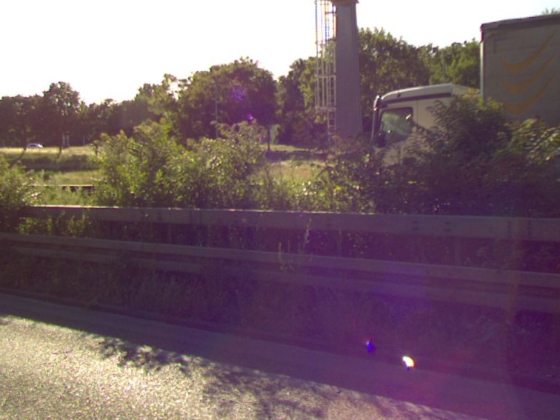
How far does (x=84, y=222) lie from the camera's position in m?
10.6

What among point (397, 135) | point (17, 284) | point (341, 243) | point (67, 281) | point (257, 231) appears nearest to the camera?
point (341, 243)

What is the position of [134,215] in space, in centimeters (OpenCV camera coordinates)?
(-182, 6, 928)

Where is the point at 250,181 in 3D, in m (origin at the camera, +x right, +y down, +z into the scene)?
(-0.38, -0.36, 9.44)

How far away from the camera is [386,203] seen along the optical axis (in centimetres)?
734

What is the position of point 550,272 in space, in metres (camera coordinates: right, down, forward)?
(2.09, 0.46, 5.73)

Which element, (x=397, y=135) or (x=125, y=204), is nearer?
(x=397, y=135)

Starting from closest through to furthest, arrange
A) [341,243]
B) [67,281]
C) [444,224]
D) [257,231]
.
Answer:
[444,224] < [341,243] < [257,231] < [67,281]

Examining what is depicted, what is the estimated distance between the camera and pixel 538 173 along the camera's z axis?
6430 mm

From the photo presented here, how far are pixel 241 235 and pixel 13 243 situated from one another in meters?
4.20

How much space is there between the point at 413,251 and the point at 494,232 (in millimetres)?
1289

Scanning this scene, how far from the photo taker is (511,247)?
20.7 feet

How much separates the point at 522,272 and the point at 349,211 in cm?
216

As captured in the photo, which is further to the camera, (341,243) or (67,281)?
(67,281)

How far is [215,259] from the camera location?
8.12 meters

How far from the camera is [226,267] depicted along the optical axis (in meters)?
7.93

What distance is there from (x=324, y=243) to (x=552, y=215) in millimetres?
2171

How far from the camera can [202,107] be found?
75.6 m

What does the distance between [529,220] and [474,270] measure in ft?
1.97

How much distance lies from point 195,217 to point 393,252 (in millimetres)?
2376

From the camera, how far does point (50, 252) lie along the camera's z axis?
10.4 meters

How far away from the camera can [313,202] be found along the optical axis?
817 centimetres
